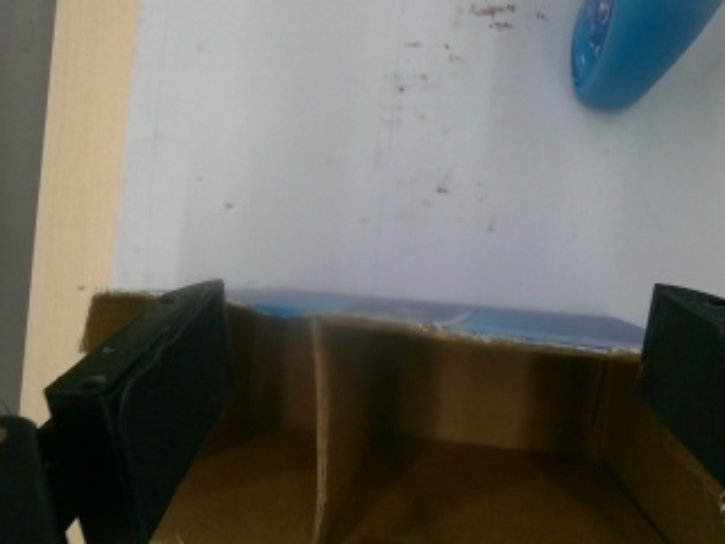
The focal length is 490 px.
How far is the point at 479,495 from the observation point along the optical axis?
254 millimetres

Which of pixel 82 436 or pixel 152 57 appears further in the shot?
pixel 152 57

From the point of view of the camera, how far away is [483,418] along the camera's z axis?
32.8cm

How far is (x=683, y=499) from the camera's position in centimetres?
20.7

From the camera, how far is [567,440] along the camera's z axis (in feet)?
1.043

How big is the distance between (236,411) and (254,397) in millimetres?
17

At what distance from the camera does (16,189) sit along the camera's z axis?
118.6 cm

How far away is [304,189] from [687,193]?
0.255 metres

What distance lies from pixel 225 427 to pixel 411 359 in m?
0.133

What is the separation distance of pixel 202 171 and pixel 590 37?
0.896ft

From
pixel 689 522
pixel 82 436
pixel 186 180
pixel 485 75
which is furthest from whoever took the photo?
pixel 186 180

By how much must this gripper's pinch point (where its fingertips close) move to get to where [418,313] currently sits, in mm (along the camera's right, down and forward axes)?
(20, 19, 197)

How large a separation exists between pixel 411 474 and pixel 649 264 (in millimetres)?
201

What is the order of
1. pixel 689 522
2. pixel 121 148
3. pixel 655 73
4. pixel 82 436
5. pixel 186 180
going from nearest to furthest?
pixel 82 436, pixel 689 522, pixel 655 73, pixel 186 180, pixel 121 148

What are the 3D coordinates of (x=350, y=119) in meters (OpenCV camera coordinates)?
(-0.008, -0.108, 0.348)

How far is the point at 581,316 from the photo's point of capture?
0.311 metres

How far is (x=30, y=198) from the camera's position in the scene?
1.176m

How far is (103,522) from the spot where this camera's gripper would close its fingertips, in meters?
0.073

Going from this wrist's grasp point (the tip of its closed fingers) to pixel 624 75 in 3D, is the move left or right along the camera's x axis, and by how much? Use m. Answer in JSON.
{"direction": "right", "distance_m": 0.126}

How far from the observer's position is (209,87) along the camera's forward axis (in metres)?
0.369

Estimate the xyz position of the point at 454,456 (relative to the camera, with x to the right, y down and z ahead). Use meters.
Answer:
(0.058, 0.117, 0.307)

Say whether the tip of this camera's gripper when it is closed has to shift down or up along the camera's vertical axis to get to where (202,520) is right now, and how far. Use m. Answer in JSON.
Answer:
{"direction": "down", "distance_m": 0.101}

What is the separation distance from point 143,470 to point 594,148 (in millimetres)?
325

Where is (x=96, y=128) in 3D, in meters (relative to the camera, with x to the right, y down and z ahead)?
(-0.217, -0.118, 0.411)

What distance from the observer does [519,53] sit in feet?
1.062

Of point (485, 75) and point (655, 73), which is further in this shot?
point (485, 75)

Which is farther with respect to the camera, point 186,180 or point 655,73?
point 186,180
